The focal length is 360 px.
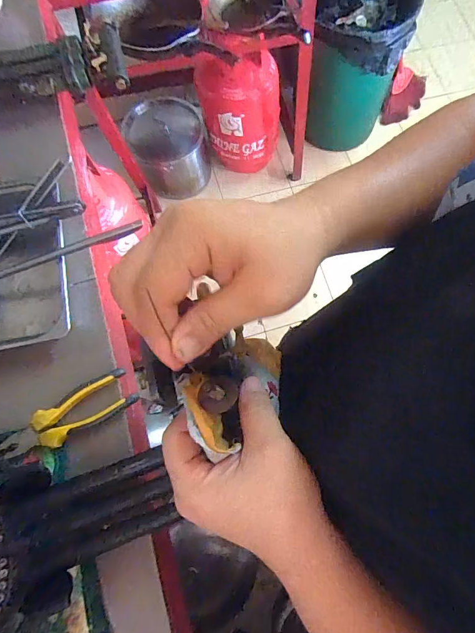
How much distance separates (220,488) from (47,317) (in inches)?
19.03

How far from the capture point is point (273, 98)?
1409 millimetres

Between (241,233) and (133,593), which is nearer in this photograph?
(241,233)

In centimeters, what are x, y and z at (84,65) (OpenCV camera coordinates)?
(-25.2, -43.8, 71.4)

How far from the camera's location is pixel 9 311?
2.079ft

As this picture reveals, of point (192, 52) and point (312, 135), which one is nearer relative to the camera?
point (192, 52)

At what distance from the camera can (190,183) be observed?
5.338 ft

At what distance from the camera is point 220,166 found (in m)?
1.700

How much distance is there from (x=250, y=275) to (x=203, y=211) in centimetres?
4.1

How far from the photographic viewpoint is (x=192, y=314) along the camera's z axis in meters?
0.217

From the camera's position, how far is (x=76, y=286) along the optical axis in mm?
627

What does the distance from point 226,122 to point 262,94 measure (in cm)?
16.7

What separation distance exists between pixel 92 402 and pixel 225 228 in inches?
16.74

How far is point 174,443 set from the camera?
256 millimetres

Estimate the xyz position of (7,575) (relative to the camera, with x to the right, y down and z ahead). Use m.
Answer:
(-0.248, 0.290, 0.446)

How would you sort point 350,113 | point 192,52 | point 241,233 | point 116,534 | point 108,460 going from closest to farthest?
point 241,233
point 116,534
point 108,460
point 192,52
point 350,113

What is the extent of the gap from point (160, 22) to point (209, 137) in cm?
51.8

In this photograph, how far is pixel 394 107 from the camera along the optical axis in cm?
172.2

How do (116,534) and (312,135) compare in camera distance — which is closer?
(116,534)

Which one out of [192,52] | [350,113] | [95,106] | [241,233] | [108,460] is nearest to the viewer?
[241,233]

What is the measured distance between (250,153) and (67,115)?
991 mm

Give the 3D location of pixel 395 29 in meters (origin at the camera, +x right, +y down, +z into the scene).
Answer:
(0.533, -0.940, 1.158)

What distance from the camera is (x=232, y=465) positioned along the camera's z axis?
9.45 inches
